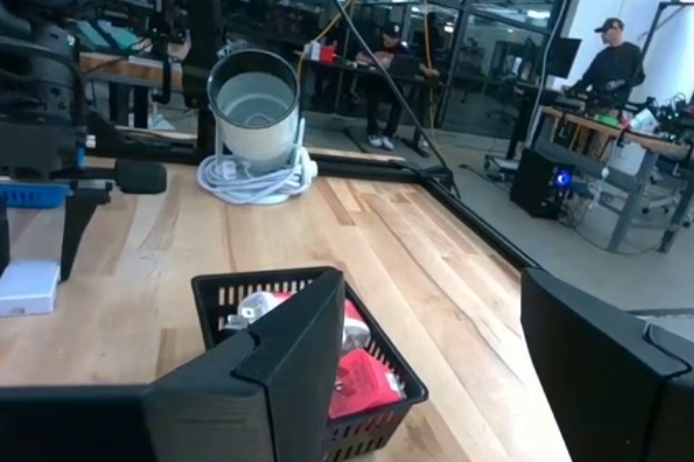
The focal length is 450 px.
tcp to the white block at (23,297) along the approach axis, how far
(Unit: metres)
0.185 metres
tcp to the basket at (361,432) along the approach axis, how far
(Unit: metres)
0.099 metres
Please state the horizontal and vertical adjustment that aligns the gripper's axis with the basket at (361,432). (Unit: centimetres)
left 3.3 centimetres, down 14.7 centimetres
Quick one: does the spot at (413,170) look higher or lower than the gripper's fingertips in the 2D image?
higher
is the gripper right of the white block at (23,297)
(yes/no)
yes
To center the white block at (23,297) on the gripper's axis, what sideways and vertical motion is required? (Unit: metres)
left 0.286 metres, down 0.109 metres
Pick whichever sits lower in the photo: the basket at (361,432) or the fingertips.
the basket at (361,432)
